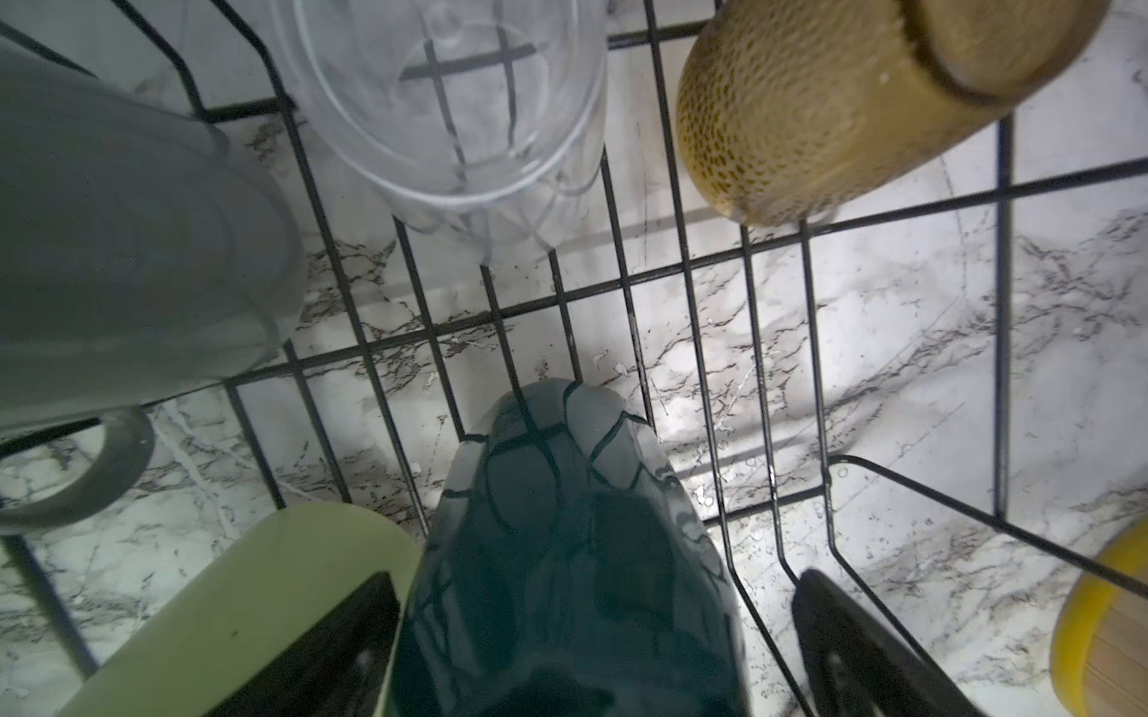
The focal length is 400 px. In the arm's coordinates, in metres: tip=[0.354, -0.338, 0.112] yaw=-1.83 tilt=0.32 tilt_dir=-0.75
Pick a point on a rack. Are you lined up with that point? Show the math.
Rack: at (592, 290)
Where the gripper would land: (555, 441)
Error right in the image ~ 0.016 m
Error up in the image ~ 0.065 m
Image right, in the arm's axes = (cos(yaw), sin(yaw)) = (cos(-1.83), sin(-1.83)) = (-0.256, -0.967)
Image up, in the arm's axes = (-sin(yaw), cos(yaw)) = (0.967, -0.256)
Move = error right * image right + error up * image up = 0.016 * (-0.256, -0.967) + 0.065 * (0.967, -0.256) = (0.059, -0.032) m
Goal = tip + move = (0.354, -0.338) + (0.059, -0.032) = (0.413, -0.370) m
Length of the move = sqrt(0.059**2 + (-0.032)**2) = 0.067 m
Lined up (within 0.02 m)? 0.067 >= 0.02, so no
